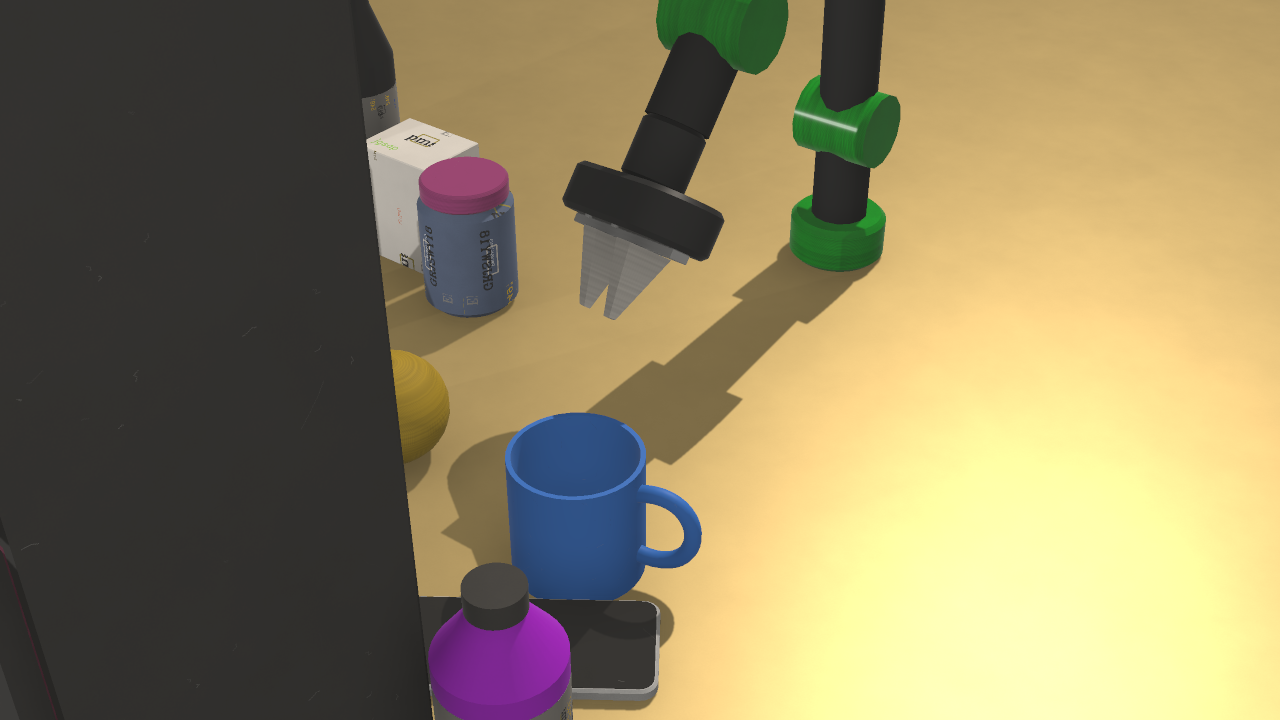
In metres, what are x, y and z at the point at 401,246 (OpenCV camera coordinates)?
(-0.181, -0.086, 1.145)

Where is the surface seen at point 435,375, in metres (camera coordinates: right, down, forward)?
(-0.127, 0.010, 0.939)

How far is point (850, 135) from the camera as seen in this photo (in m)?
1.082

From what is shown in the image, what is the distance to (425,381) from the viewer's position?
36.49 inches

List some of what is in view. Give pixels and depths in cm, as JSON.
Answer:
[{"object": "bottle", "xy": [500, 654], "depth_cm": 66.6}, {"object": "mug", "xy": [588, 527], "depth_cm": 81.6}]

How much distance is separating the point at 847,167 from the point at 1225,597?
1.365ft

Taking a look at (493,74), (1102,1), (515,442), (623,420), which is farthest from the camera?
(1102,1)

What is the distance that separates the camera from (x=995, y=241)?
1.185 m

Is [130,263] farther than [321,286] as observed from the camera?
No

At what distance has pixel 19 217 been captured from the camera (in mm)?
453

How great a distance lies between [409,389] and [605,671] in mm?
225

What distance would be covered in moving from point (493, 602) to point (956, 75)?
945 mm

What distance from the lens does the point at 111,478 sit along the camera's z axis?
51.7 cm

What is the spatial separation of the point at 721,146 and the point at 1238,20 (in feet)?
2.022

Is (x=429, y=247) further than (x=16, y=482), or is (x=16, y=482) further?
(x=429, y=247)

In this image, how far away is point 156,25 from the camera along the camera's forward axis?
462 mm

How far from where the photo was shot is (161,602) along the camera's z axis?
0.557 m

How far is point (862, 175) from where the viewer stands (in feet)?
3.667
